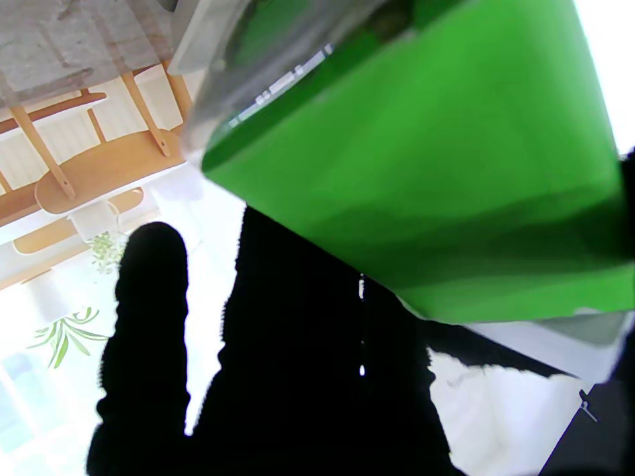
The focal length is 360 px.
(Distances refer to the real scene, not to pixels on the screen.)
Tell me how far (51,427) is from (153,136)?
1.157 ft

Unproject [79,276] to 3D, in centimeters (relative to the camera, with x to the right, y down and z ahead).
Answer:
(-27.3, 4.3, 41.6)

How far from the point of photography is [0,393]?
388 mm

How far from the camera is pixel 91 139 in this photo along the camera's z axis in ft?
1.423

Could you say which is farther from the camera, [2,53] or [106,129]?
[106,129]

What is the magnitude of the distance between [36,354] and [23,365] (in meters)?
0.017

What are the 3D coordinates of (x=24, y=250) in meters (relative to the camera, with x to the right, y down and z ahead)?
(-0.326, 0.013, 0.403)

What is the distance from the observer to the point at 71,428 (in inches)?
15.87

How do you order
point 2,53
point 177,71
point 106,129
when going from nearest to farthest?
point 2,53 → point 177,71 → point 106,129

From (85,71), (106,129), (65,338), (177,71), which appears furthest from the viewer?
(106,129)

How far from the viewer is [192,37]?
26.8 centimetres

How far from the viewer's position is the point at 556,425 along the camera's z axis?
2.585 ft

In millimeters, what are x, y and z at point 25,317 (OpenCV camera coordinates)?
(-322, 88, 398)

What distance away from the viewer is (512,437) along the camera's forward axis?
0.742 m

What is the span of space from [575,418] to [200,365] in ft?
2.827

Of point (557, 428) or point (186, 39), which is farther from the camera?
point (557, 428)

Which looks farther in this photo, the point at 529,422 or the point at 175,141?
the point at 529,422

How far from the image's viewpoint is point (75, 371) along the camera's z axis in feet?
1.342

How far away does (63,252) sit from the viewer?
1.356 ft

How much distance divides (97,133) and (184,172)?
4.22 inches

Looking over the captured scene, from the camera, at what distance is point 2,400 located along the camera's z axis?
0.387 m

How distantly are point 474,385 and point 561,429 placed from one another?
292mm

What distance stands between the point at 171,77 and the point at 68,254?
0.250 metres
